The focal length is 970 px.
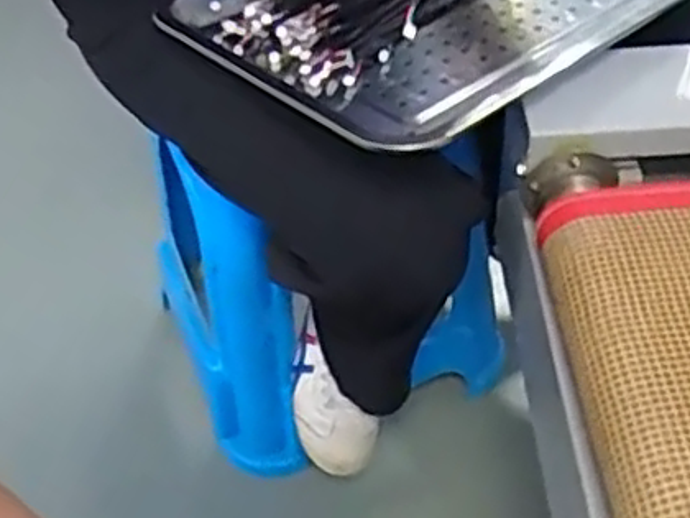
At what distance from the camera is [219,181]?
776 mm

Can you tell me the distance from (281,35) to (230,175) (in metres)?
0.117

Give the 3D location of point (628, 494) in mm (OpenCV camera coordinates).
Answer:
(142, 118, 478)

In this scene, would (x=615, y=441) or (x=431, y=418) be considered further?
(x=431, y=418)

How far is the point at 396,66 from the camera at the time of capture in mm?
676

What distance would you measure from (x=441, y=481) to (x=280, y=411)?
0.650ft

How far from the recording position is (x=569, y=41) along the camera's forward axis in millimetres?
666

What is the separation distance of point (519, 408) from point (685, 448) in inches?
26.90

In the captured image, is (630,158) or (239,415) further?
(239,415)

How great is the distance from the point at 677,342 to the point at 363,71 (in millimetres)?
292

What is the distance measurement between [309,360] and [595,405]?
1.792 feet

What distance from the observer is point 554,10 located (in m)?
0.711

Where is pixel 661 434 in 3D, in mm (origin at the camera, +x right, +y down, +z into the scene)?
(163, 91, 487)

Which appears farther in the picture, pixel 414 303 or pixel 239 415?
pixel 239 415

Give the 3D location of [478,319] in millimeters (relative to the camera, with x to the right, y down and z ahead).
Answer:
(164, 74, 1173)

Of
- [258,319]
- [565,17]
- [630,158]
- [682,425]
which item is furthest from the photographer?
[258,319]

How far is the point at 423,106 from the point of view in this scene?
64.0 centimetres

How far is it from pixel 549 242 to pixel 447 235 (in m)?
0.109

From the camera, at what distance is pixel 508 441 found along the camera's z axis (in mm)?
1108

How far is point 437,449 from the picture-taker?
109.9 centimetres

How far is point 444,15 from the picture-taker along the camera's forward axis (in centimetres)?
71.9

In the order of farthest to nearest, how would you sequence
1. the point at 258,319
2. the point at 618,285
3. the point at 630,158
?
the point at 258,319, the point at 630,158, the point at 618,285

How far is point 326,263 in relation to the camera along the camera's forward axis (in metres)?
0.712
